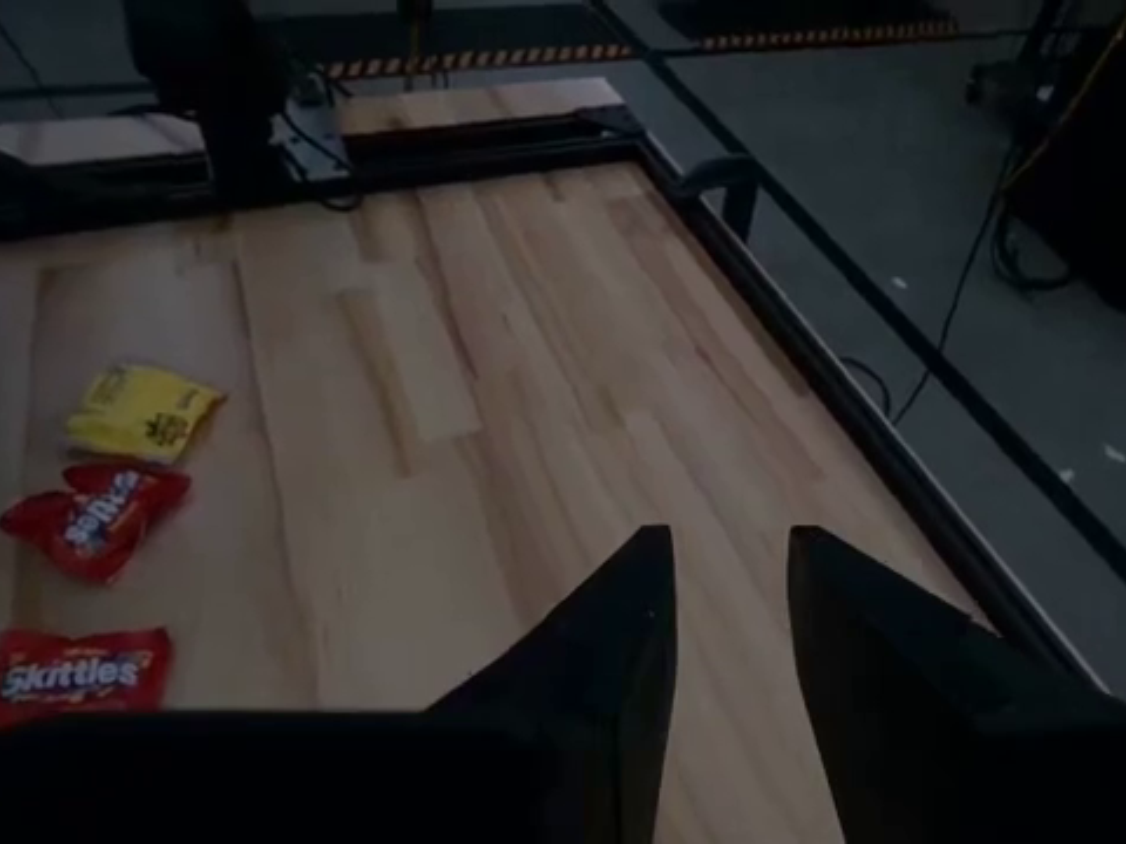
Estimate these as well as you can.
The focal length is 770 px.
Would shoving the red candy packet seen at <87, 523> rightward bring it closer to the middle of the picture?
Yes
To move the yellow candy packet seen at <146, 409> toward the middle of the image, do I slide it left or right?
Right
